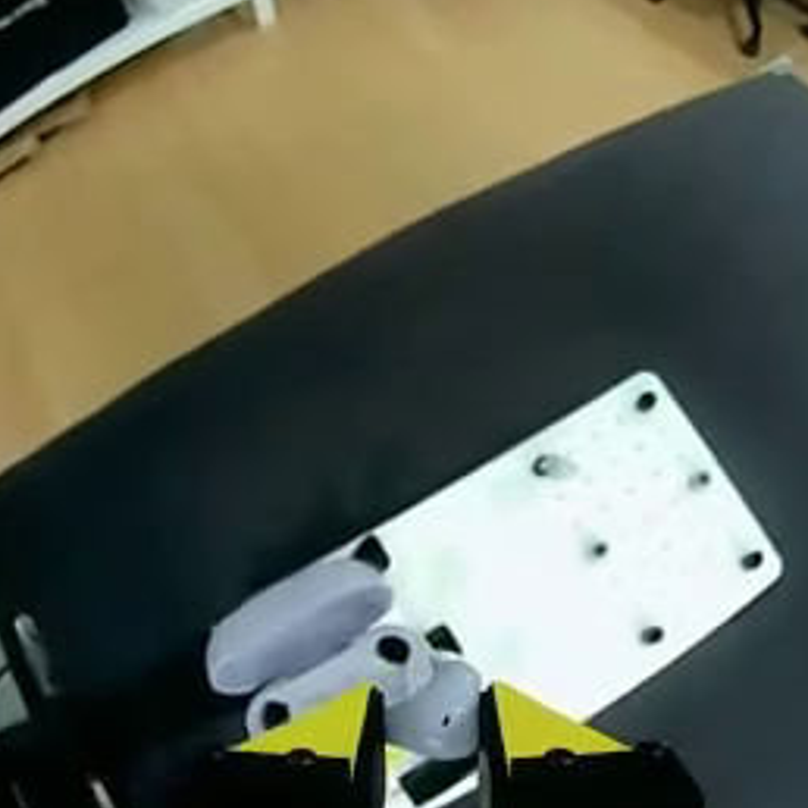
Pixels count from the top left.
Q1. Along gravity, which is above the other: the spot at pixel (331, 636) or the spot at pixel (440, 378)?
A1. spot at pixel (331, 636)

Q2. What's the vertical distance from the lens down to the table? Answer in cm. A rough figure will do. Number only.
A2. 39

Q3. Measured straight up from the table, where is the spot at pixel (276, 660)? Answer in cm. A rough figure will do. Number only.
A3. 24

